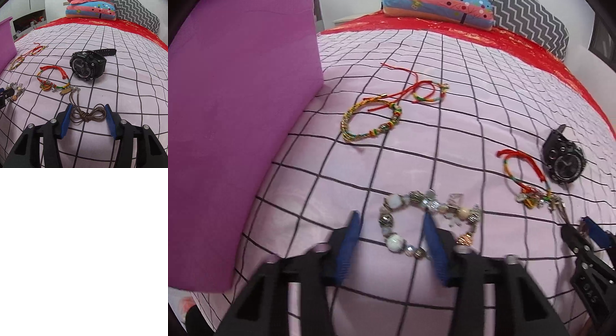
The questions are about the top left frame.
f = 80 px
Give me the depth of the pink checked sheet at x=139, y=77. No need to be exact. I'd say 0.15m.
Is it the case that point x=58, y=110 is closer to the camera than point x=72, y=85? yes
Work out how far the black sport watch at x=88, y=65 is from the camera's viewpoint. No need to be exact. That's 0.13m.
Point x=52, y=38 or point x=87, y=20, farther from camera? I'd go with point x=87, y=20.
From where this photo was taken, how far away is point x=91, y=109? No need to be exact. Roughly 0.12m from the viewpoint.
